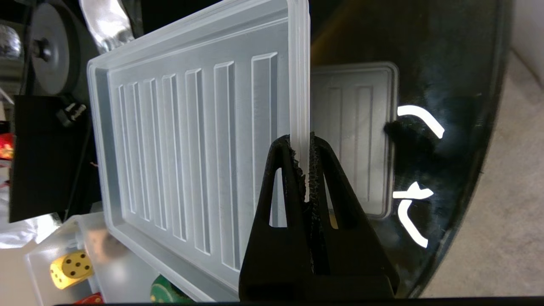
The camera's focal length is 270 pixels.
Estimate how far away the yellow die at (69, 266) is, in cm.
49.5
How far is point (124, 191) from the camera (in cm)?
28.5
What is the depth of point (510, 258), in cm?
49.8
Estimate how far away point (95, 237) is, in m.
0.34
